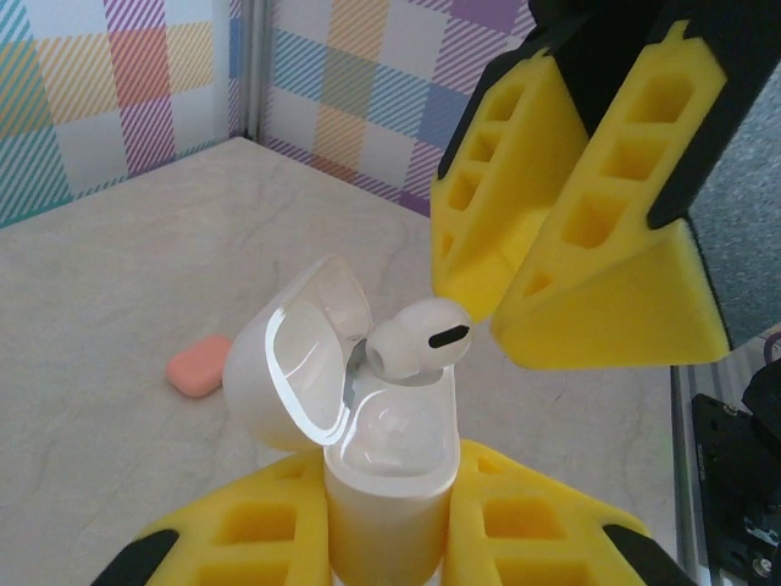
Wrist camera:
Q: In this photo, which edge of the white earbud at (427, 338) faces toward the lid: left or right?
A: left
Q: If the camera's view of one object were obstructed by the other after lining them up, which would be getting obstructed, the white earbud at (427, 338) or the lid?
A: the white earbud
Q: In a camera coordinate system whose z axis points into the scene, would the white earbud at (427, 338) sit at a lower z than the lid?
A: no
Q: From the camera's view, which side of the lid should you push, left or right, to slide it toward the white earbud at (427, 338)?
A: left
